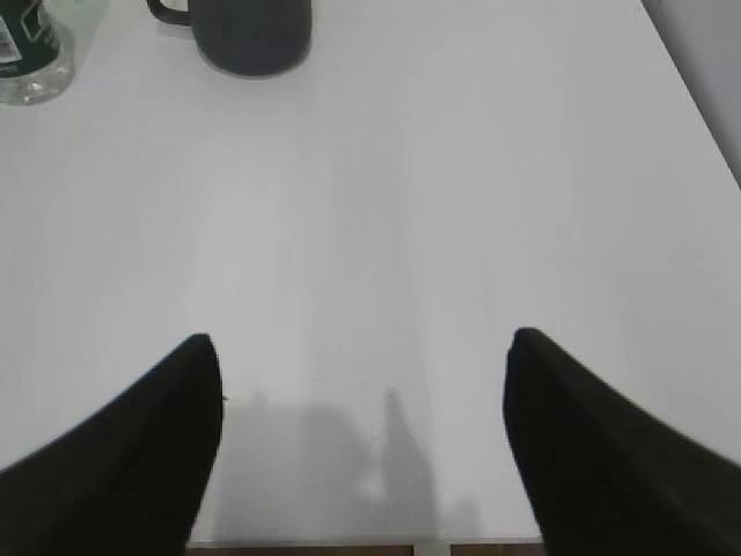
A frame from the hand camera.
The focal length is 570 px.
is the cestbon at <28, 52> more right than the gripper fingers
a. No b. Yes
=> a
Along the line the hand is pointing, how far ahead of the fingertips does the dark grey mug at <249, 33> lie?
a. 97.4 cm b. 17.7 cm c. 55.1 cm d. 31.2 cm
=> d
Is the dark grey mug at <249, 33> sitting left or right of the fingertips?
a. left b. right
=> a
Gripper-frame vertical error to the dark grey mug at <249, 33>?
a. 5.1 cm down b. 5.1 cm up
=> b
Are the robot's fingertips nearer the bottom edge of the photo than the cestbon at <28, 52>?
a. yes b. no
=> a
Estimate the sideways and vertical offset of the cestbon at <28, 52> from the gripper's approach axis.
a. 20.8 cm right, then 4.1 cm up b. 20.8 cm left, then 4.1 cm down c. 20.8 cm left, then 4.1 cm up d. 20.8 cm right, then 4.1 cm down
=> c
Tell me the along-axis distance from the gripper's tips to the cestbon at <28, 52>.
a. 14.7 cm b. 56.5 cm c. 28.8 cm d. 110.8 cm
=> c
